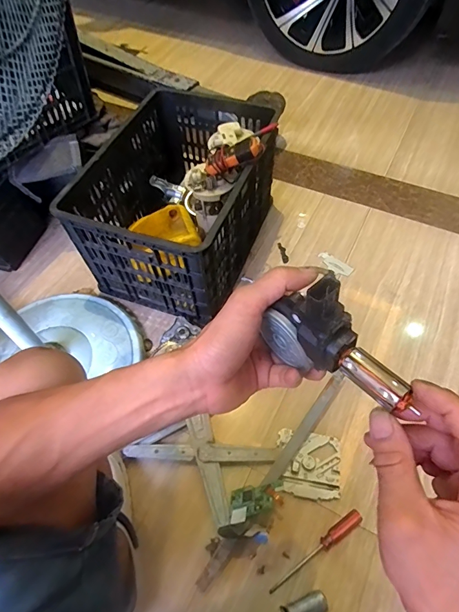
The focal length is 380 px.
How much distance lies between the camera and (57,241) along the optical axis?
1.09 meters

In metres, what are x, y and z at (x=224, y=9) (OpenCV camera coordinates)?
(-0.022, -1.252, 1.604)

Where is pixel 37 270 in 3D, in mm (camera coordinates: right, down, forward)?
(-524, -96, 1035)

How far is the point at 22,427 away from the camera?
0.28 metres

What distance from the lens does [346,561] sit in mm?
645

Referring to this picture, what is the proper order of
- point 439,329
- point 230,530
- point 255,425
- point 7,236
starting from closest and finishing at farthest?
point 230,530 < point 255,425 < point 439,329 < point 7,236

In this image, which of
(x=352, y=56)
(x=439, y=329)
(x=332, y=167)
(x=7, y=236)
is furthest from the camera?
(x=352, y=56)

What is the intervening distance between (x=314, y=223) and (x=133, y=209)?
50.3cm

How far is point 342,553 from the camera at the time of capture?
65.1 cm

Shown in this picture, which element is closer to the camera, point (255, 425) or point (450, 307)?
point (255, 425)

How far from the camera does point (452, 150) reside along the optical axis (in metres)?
1.20

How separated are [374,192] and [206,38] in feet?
3.81

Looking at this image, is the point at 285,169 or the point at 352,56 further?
the point at 352,56

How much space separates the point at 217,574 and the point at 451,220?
101.8 centimetres

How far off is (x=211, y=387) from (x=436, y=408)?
150 mm

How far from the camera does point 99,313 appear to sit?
89.9 cm

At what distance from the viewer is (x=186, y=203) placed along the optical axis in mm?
1032

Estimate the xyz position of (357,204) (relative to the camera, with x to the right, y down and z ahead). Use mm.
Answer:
(372, -294, 1103)

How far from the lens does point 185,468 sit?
0.74 metres

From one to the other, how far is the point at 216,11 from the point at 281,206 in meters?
1.11

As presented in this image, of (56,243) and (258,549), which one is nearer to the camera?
(258,549)

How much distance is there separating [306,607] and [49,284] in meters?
0.90

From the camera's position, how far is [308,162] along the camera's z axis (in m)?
1.21
